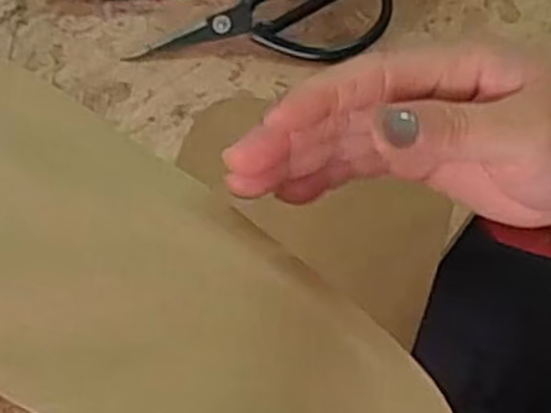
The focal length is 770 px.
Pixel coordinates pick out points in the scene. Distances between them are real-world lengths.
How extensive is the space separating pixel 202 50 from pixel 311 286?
0.28m

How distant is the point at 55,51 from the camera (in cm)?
52.8

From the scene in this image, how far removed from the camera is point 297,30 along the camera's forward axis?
52.7cm

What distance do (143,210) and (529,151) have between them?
137 millimetres

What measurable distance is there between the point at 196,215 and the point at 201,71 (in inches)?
9.79

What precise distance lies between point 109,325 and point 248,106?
0.27 metres

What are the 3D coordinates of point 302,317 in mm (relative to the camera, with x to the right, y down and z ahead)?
(9, 39, 268)

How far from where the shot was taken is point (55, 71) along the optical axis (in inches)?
20.30

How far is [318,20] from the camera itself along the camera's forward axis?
52.8cm

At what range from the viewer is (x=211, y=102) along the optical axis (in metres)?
0.49

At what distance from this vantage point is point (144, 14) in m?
0.54

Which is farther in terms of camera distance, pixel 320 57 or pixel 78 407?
pixel 320 57

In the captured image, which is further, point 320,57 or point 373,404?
point 320,57

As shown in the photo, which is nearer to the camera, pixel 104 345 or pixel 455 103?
pixel 104 345

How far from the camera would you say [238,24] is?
513 mm

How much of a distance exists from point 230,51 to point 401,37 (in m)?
0.11

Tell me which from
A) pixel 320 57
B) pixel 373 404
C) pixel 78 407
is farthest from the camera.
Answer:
pixel 320 57

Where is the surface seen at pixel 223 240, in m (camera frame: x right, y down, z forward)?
(-0.019, 0.012, 0.275)

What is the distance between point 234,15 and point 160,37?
0.182ft

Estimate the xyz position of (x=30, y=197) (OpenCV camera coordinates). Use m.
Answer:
(-0.088, -0.003, 0.275)

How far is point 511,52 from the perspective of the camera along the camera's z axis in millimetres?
279

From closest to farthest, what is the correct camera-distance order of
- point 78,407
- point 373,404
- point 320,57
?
point 78,407 → point 373,404 → point 320,57

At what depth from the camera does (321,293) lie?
0.28 m
